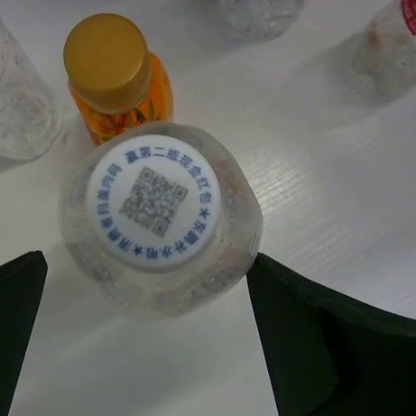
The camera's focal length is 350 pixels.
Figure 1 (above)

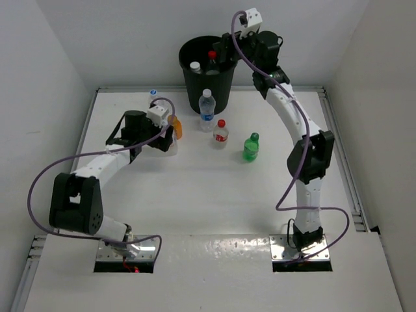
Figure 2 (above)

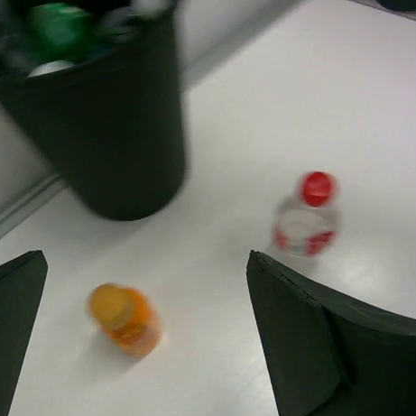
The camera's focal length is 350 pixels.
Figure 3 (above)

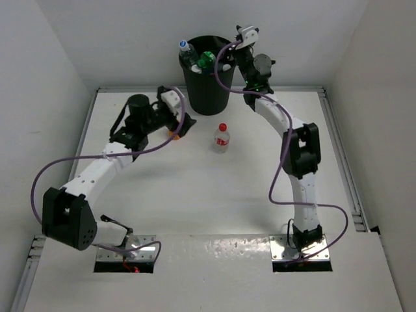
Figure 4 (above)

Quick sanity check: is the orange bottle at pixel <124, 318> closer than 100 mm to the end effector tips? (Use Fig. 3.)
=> nope
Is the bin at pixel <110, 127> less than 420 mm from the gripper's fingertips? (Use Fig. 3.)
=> yep
